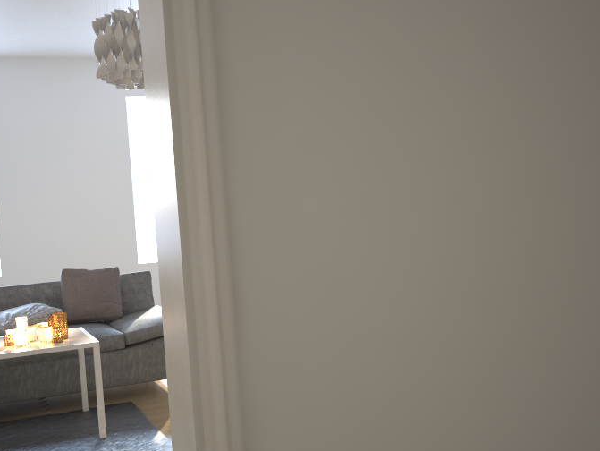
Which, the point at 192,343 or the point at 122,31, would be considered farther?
the point at 122,31

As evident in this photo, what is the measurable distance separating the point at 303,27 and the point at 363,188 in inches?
9.3

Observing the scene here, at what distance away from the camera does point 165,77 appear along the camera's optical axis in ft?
3.37

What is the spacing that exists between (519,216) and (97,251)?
7.14 meters

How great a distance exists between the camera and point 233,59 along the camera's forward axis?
1047 mm

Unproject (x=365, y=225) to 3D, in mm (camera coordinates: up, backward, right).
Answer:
(1, -1118, 92)

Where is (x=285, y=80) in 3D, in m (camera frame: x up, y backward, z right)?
(0.20, -1.08, -0.02)

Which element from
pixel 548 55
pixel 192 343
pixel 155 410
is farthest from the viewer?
pixel 155 410

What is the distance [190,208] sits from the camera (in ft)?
3.36

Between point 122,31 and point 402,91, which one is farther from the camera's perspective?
point 122,31

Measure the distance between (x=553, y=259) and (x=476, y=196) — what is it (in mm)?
175

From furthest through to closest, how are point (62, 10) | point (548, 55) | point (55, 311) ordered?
point (62, 10) → point (55, 311) → point (548, 55)

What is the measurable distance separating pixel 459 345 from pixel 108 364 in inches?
160

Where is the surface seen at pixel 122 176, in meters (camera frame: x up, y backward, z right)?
(0.49, -8.06, -1.80)

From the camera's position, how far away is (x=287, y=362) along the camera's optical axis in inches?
42.2

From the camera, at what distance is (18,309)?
5214mm

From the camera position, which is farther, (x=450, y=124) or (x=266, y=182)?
(x=450, y=124)

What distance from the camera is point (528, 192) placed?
123 centimetres

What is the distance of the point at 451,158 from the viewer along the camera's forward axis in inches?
46.2

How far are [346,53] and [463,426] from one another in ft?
1.88

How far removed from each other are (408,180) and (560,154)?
28 cm

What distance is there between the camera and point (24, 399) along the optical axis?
4742mm

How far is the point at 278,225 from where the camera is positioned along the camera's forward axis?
1068 millimetres
